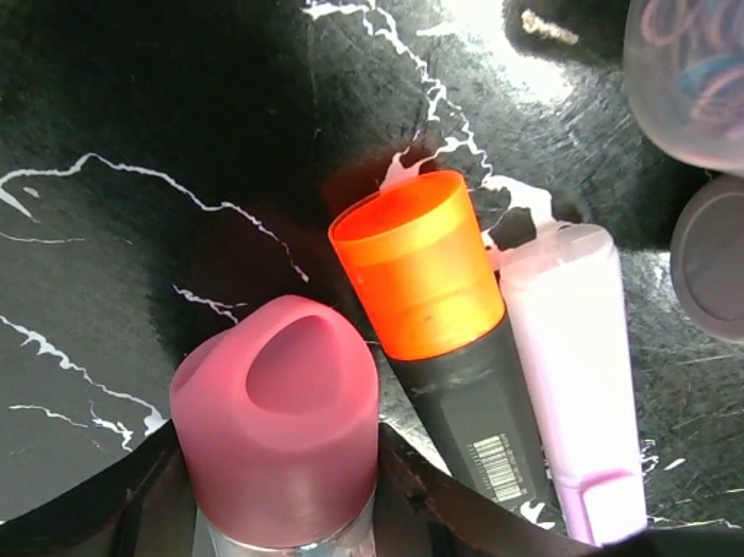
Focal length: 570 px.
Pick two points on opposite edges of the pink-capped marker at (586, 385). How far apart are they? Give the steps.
True span ≈ 2.2 cm
Opposite edges: (532, 400), (630, 374)
Apparent span = √((630 − 532)² + (400 − 374)²) = 101 px
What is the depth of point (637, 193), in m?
0.11
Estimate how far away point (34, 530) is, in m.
0.07
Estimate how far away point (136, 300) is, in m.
0.12
